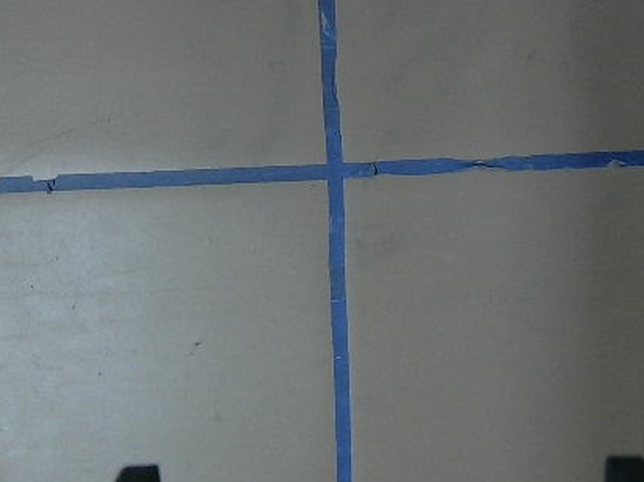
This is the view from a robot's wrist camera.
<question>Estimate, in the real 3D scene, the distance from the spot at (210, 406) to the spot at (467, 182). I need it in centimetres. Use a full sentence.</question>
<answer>Taking depth into account, the spot at (210, 406) and the spot at (467, 182) are 22.2 centimeters apart.</answer>
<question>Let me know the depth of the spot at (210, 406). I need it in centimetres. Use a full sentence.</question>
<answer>From the lens, the spot at (210, 406) is about 48.4 centimeters away.</answer>
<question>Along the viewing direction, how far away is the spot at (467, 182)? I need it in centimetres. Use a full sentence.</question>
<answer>From where the picture was taken, the spot at (467, 182) is about 45.5 centimeters away.</answer>
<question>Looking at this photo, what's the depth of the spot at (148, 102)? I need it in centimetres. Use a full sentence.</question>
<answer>The camera is separated from the spot at (148, 102) by 44.5 centimeters.</answer>
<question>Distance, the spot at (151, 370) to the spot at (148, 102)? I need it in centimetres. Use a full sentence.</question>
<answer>distance from the spot at (151, 370) to the spot at (148, 102) is roughly 17.3 centimeters</answer>
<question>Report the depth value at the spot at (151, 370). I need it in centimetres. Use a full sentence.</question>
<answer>The camera sees the spot at (151, 370) at a depth of 47.9 centimeters.</answer>
